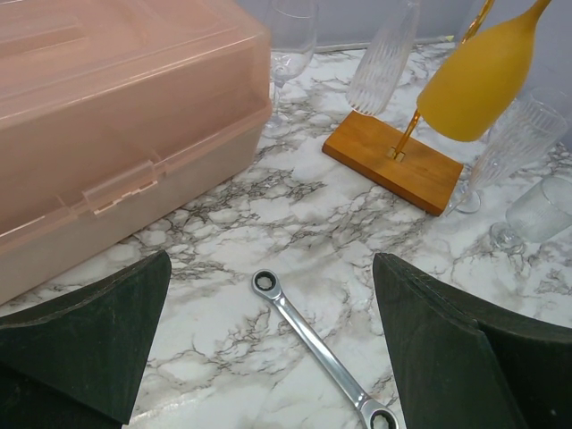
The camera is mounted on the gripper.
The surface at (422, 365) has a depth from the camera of 9.8 cm.
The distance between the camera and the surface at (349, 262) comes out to 47.3 cm.
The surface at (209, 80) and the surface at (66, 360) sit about 31.5 cm from each other.
